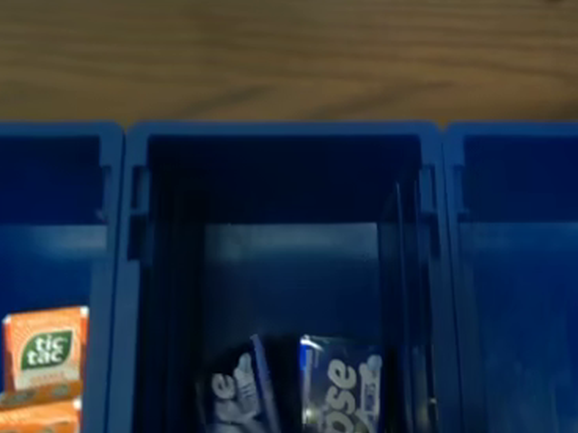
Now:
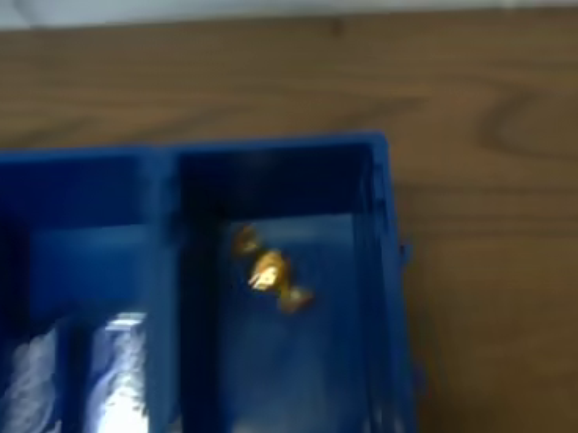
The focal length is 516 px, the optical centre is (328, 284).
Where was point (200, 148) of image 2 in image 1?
[498, 128]
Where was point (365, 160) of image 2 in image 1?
out of view
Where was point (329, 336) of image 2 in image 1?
[570, 372]
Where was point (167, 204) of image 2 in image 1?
[460, 201]
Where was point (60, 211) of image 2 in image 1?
[259, 202]
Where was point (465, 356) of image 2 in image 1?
out of view
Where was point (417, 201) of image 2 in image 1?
out of view
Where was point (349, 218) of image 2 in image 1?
out of view
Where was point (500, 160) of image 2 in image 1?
out of view
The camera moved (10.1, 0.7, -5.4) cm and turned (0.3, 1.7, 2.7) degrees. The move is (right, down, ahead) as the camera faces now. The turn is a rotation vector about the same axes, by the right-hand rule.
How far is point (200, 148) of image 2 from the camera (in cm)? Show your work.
In image 1: (498, 128)
Lens distortion: small
With the camera's turn undone = (498, 128) rotated by (-0.3, -1.7, -2.7) degrees = (474, 125)
Disparity in x = 474 - 200 = 274 px
Pixels from centre = 474 - 328 = 146 px
Depth = (focal length * move right - pixels from centre * move ahead) / disparity = (516 * 10.1 - 146 * (-5.4)) / 274 = (5211.6 - (-788.4)) / 274 = 6000 / 274 = 21.9 cm
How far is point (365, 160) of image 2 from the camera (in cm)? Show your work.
In image 1: out of view, so can't triangulate
Depth by eye ≈ 23.3 cm
